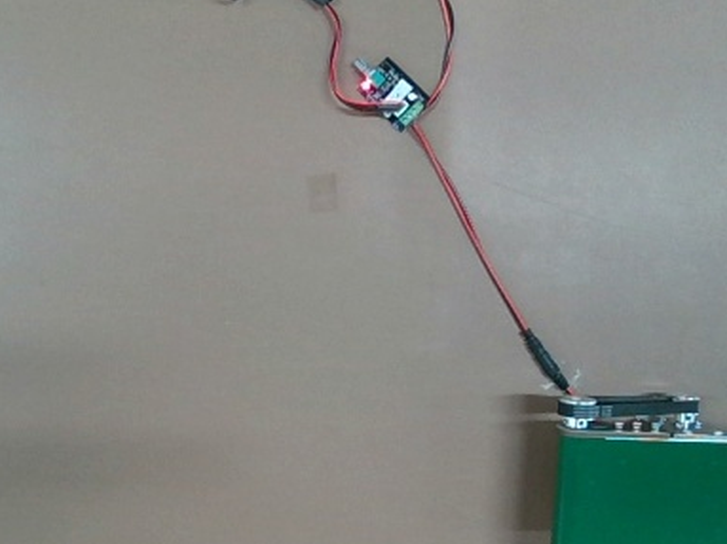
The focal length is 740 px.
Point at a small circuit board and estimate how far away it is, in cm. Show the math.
Position in the image: (384, 82)
Edge pixels: (358, 58), (416, 116)
Size in pixels = √((416 − 358)² + (116 − 58)²) = 82 px
Actual size ≈ 6.4 cm
Depth = focal length × actual size ÷ size in pixels = 740 × 6.4 ÷ 82 = 57.8 cm
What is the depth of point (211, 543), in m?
0.616
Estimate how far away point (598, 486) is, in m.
0.555
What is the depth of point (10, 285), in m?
0.588
